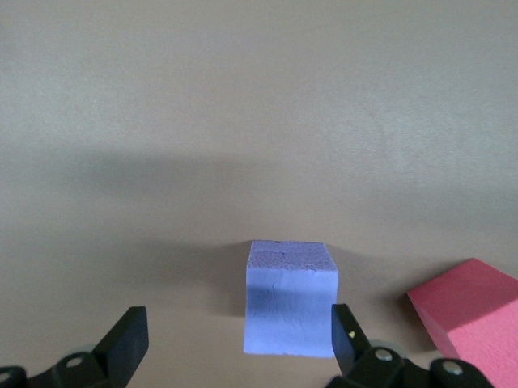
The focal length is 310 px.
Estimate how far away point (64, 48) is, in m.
0.236
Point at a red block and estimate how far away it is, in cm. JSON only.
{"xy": [466, 307], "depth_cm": 20.9}
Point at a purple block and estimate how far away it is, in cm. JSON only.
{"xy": [292, 275], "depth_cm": 19.6}
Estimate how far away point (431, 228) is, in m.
0.244
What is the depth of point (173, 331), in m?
0.265
